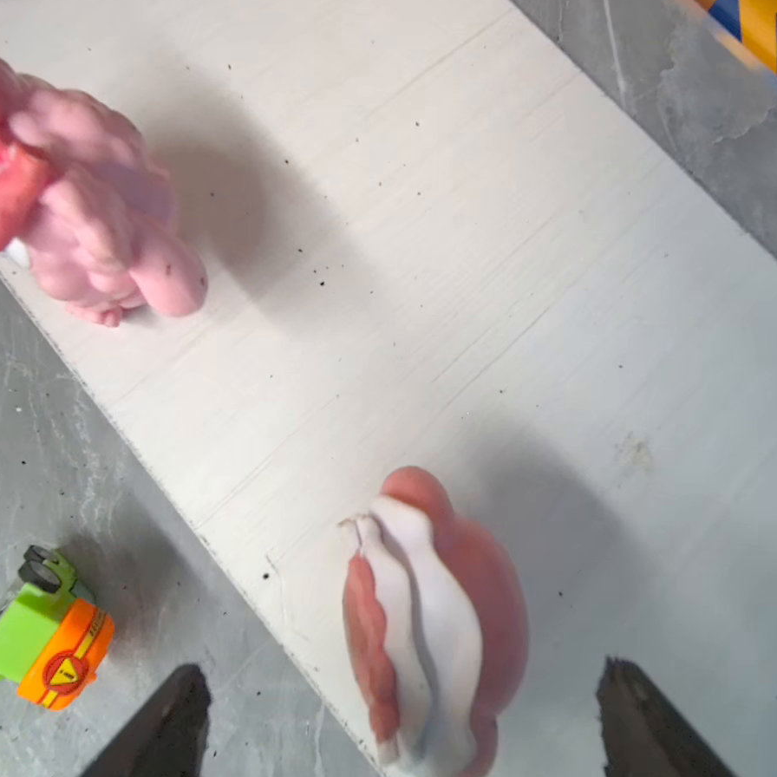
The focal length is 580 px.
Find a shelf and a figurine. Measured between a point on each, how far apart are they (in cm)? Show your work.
Shelf: at (404, 214), depth ≈ 19.4 cm
Figurine: at (431, 629), depth ≈ 10.5 cm
Offset across the image ≈ 9.0 cm
Depth offset = 19.4 - 10.5 = 8.9 cm
Total distance = √(offset across the image² + depth offset²) = √(9.0² + 8.9²) = 12.7 cm
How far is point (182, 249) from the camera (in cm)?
13.7
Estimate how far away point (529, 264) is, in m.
0.194
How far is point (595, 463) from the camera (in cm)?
17.7
